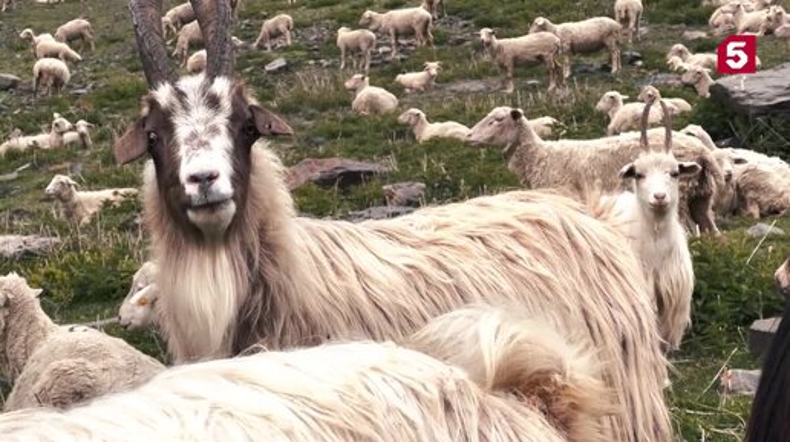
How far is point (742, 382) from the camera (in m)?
7.145
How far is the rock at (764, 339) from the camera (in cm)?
755.9
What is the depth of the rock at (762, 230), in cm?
1082.0
